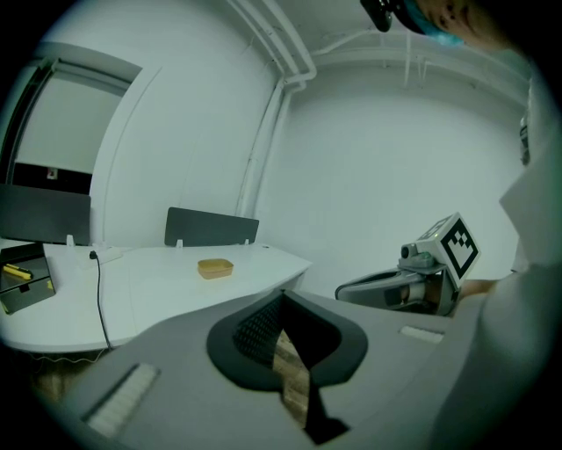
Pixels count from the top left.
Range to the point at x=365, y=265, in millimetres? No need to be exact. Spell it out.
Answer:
one thousand five millimetres
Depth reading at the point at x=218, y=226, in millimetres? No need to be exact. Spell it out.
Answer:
nine hundred thirty-three millimetres
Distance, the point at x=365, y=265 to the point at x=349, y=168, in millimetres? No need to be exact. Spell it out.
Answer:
eight hundred ninety-seven millimetres
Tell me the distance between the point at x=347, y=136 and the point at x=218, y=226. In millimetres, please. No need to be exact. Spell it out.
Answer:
one thousand four hundred seventy-two millimetres
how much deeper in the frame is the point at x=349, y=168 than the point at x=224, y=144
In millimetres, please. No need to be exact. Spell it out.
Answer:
one hundred seventy-nine millimetres
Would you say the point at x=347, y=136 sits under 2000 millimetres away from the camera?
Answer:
yes
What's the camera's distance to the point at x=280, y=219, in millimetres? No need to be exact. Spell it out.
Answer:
one thousand three hundred eighty-six millimetres
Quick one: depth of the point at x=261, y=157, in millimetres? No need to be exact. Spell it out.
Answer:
one thousand three hundred one millimetres
